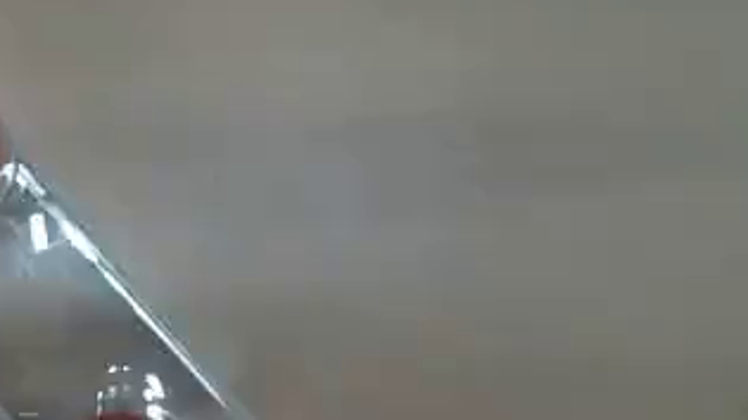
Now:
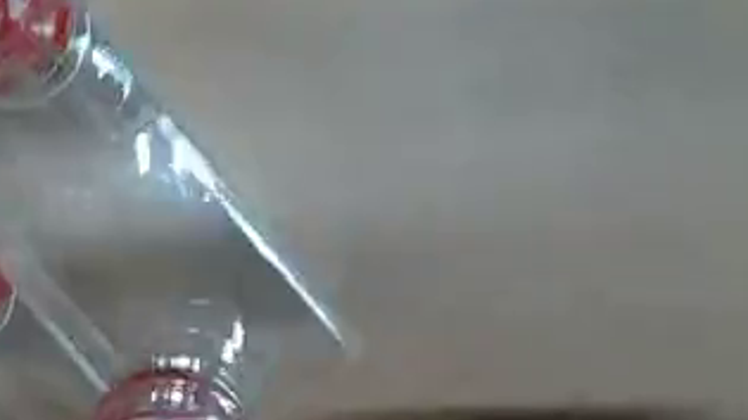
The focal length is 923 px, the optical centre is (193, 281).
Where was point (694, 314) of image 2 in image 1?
[550, 388]
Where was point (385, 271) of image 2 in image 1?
[280, 359]
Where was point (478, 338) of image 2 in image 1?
[365, 417]
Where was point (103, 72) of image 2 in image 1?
[22, 189]
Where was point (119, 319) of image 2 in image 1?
[34, 412]
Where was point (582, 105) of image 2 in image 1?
[446, 207]
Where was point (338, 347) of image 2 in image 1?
out of view
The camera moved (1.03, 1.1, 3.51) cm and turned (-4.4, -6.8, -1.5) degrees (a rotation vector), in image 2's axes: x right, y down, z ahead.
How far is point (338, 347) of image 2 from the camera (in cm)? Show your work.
Match in image 1: out of view, so can't triangulate
Estimated depth ≈ 44.8 cm
